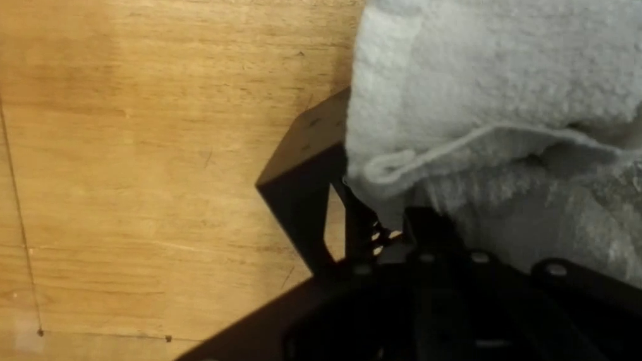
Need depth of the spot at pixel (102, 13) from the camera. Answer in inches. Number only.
10.2
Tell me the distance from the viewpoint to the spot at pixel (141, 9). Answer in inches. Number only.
10.1
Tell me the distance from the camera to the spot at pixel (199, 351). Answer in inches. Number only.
3.7
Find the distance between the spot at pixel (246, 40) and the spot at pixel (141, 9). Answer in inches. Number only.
2.3
